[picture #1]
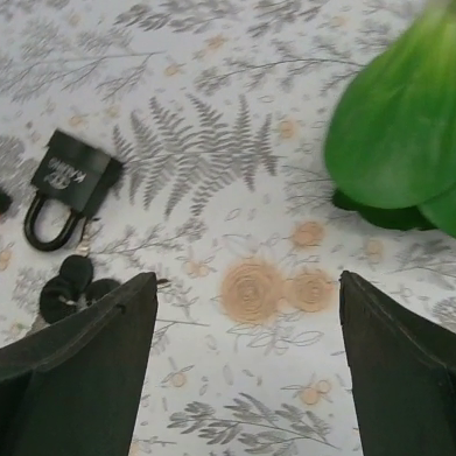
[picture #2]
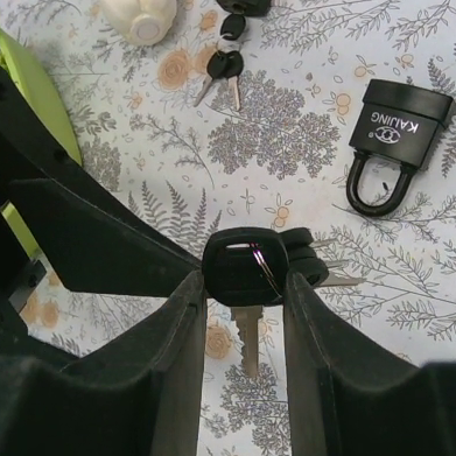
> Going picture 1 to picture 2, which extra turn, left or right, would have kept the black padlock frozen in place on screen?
right
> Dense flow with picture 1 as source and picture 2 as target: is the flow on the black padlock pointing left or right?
right
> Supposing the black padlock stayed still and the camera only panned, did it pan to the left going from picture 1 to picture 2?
yes
